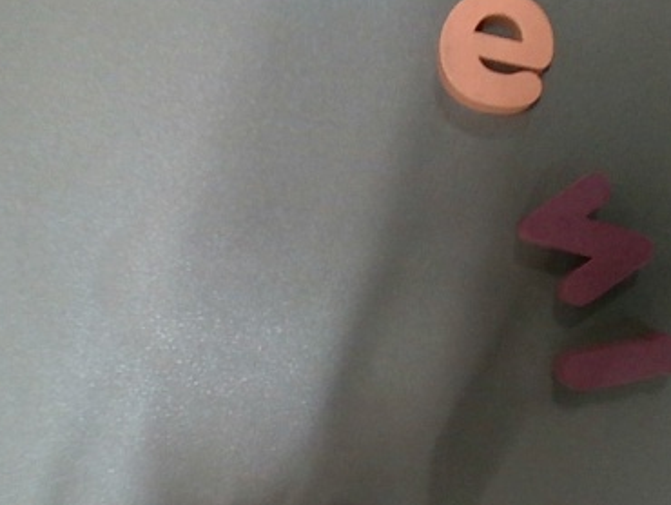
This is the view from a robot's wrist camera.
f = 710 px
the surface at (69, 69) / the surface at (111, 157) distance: 2.2 cm
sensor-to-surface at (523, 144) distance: 16.3 cm
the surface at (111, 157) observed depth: 16.4 cm
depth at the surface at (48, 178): 16.4 cm
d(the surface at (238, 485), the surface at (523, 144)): 10.3 cm
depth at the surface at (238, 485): 16.2 cm
